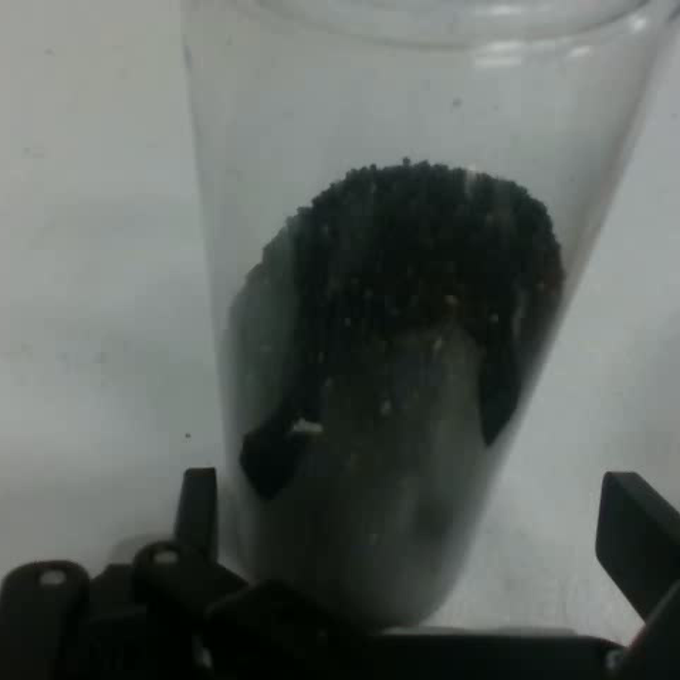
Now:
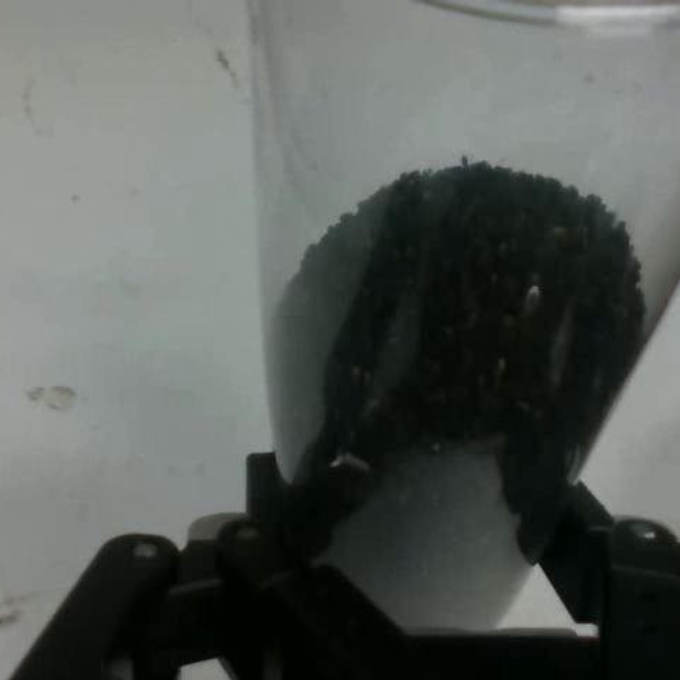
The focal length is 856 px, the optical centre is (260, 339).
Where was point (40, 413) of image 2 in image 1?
out of view
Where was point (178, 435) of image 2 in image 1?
[78, 319]
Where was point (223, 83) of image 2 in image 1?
out of view
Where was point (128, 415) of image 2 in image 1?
[17, 295]
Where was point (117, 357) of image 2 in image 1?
[10, 229]
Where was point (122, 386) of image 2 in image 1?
[14, 263]
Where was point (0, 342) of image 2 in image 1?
out of view
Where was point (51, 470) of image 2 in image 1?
out of view
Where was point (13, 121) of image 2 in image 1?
out of view
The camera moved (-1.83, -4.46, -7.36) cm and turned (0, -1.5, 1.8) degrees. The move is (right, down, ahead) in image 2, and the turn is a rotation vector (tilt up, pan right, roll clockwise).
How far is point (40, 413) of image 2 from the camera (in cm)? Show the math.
Match in image 1: out of view, so can't triangulate
Depth ~ 36.9 cm
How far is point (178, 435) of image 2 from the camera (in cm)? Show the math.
Match in image 1: (78, 319)
Lens distortion: small
With the camera's turn undone = (78, 319) rotated by (0, 1.5, -1.8) degrees = (101, 324)
Parallax in y = 324 - 435 = -111 px
Pixels from centre = 324 - 339 = -15 px
Depth = (focal length * move down - pixels from centre * move ahead) / parallax = (856 * (-4.46) - (-15) * (-7.36)) / (-111) = (-3817.76 - 110.4) / (-111) = -3928.16 / (-111) = 35.4 cm
